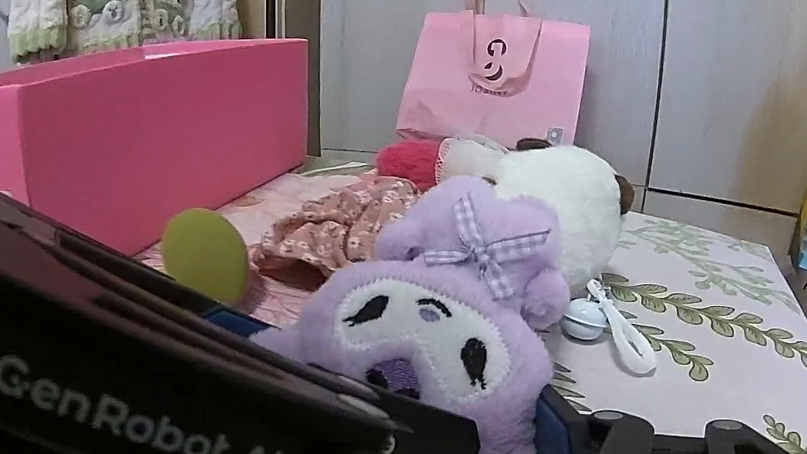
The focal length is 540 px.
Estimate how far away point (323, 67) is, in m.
1.102
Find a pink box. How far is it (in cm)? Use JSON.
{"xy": [109, 141], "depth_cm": 24.6}
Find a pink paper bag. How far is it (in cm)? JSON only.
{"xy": [503, 79], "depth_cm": 89.5}
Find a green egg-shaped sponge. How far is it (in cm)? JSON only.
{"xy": [205, 252], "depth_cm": 22.9}
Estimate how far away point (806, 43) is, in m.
0.787
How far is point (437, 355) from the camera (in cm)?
13.8
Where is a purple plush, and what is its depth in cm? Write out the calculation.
Pixel: (511, 239)
Edge pixels: (411, 209), (562, 274)
Apparent span = √((562 − 411)² + (274 − 209)²) = 164 px
Real span ≈ 4.8 cm
Depth = focal length × real span / apparent span = 540 × 4.8 / 164 = 15.8 cm
